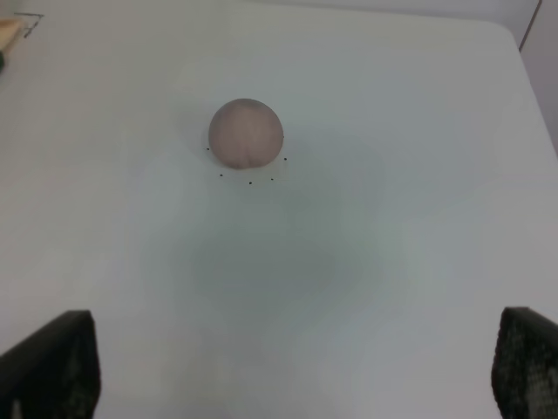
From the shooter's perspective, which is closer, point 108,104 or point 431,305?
point 431,305

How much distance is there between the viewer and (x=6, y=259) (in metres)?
0.427

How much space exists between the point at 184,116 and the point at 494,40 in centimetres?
39.6

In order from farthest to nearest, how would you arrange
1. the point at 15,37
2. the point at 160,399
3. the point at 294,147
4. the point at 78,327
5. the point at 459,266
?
the point at 15,37 → the point at 294,147 → the point at 459,266 → the point at 160,399 → the point at 78,327

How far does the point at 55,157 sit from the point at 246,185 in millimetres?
181

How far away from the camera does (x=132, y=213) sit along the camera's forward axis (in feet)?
1.517

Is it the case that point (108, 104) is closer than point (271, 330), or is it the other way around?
point (271, 330)

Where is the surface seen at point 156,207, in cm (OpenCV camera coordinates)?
(-10.9, -0.3, 46.8)

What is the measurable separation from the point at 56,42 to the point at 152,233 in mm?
312

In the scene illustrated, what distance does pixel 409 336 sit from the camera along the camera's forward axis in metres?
0.399

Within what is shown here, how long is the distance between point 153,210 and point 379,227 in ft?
0.650

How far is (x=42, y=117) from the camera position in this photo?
536mm

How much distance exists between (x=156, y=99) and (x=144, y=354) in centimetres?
28.8

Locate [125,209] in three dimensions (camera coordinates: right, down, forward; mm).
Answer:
(-136, 0, 465)

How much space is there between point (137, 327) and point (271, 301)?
102 mm

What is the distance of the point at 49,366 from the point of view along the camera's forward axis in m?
0.095

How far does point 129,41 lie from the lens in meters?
0.627

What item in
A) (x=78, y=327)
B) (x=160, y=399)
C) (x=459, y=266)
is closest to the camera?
(x=78, y=327)

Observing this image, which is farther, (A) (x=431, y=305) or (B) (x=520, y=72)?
(B) (x=520, y=72)

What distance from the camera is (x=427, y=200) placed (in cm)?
48.7

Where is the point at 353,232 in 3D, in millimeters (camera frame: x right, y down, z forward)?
(63, 19, 459)

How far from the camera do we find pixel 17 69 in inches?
23.01

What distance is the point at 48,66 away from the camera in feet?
1.937
